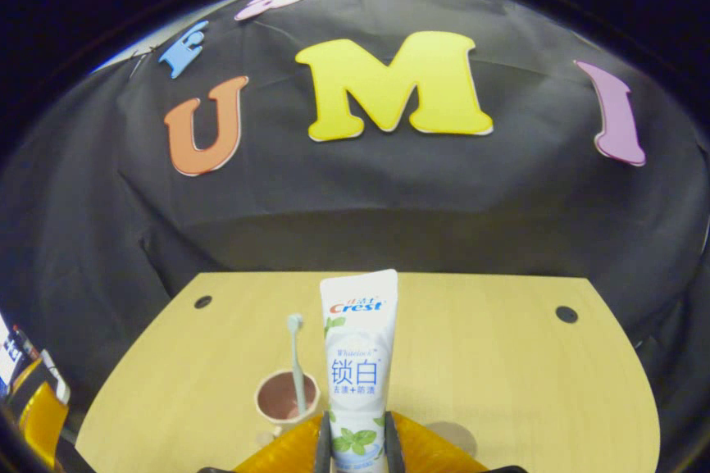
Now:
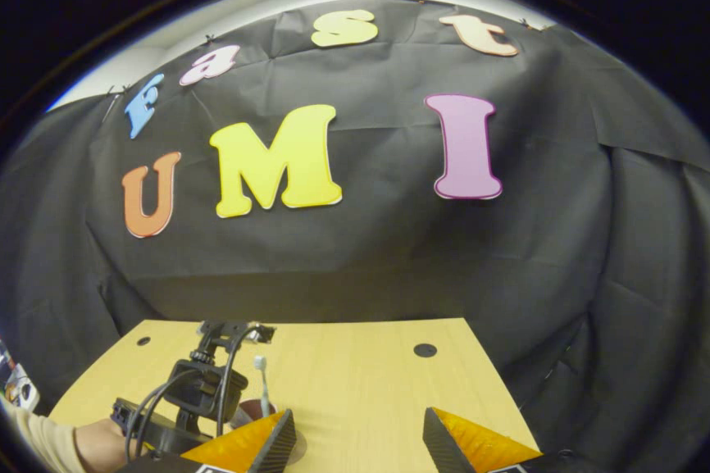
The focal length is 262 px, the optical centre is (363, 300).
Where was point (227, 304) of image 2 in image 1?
[319, 252]
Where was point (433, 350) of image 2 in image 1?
[574, 315]
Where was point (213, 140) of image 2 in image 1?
[301, 57]
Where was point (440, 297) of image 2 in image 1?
[569, 256]
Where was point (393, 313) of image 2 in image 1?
[529, 269]
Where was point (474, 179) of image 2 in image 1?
[626, 145]
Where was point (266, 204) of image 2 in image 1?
[386, 125]
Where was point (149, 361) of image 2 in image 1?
[215, 329]
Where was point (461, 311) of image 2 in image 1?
[585, 274]
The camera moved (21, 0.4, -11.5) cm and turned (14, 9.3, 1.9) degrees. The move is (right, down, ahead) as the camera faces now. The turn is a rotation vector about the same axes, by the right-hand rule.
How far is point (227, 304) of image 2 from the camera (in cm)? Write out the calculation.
Same point in image 1: (319, 252)
Lens distortion: too large to triangulate
Estimated depth ≈ 70.3 cm
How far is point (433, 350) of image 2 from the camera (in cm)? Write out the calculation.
Same point in image 1: (574, 315)
Lens distortion: too large to triangulate
Estimated depth ≈ 56.1 cm
